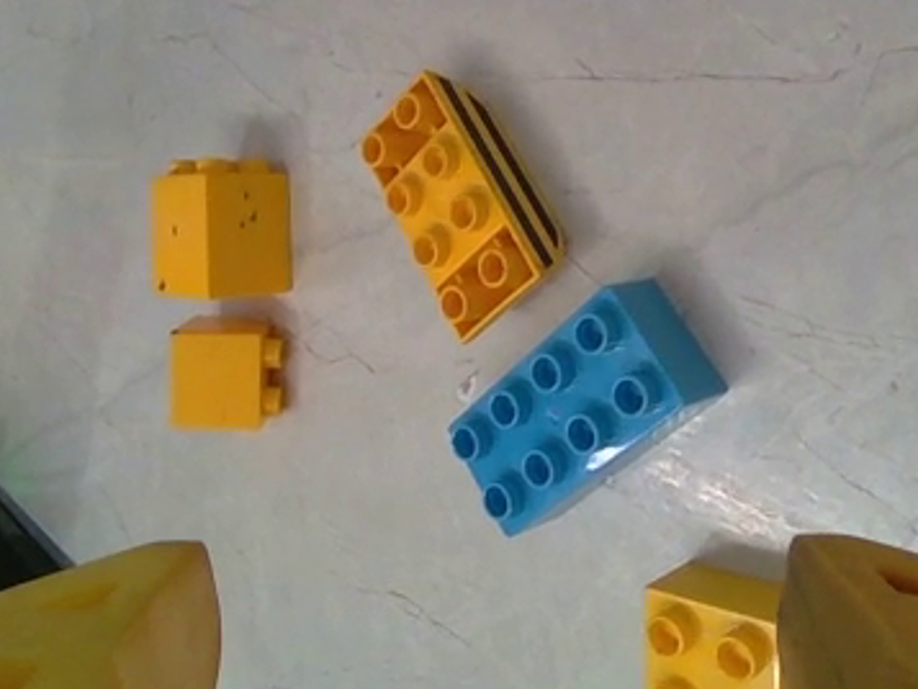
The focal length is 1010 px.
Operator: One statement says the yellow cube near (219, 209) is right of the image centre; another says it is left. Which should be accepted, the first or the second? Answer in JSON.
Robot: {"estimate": "the second"}
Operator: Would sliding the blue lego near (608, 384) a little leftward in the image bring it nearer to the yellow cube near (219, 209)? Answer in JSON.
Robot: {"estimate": "yes"}
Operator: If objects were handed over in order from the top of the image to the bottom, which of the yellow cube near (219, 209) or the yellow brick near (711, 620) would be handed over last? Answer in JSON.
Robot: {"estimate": "the yellow brick"}
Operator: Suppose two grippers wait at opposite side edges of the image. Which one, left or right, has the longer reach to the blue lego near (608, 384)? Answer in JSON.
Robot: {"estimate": "left"}
